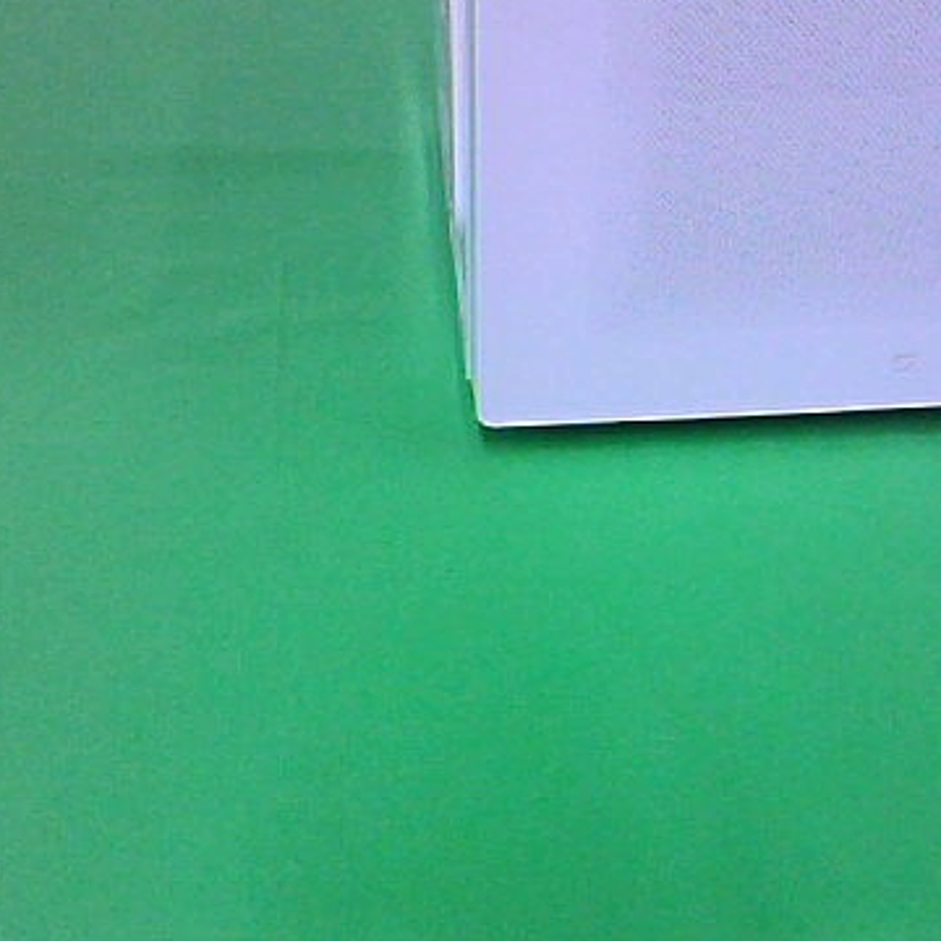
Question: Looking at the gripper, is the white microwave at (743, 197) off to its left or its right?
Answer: right

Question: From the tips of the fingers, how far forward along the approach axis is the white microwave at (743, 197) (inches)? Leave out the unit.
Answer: 15.2

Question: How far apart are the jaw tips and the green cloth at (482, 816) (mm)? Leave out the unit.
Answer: 320

